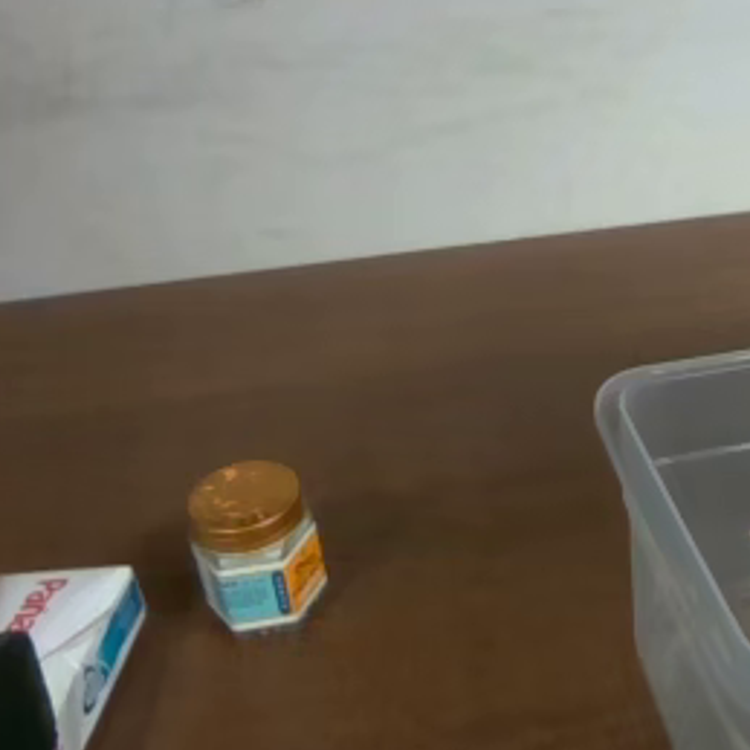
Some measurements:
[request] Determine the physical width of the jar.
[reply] About 4.1 cm.
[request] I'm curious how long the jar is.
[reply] About 5.9 cm.
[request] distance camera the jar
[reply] About 31.8 cm.
